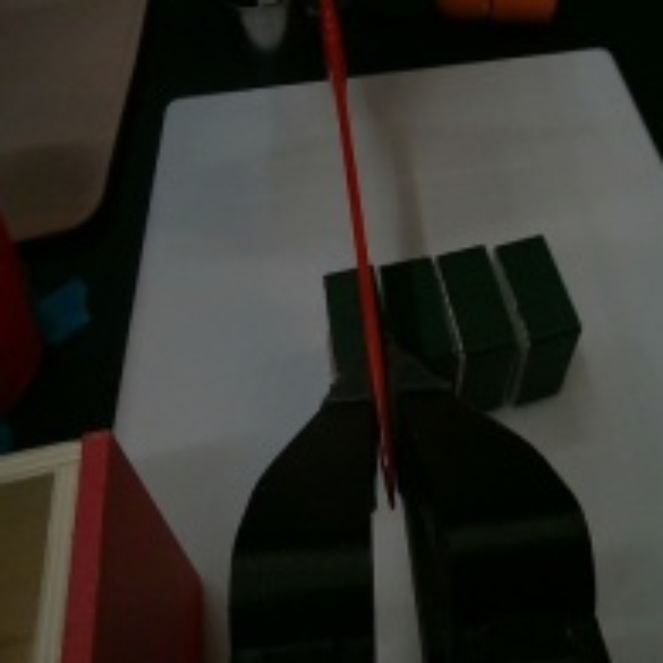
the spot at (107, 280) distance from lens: 0.254m.
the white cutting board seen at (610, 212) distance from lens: 0.245m.
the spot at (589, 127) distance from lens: 0.271m.
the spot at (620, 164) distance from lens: 0.258m.
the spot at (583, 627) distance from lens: 0.070m.
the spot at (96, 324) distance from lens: 0.243m.
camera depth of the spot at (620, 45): 0.301m.
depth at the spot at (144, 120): 0.305m.
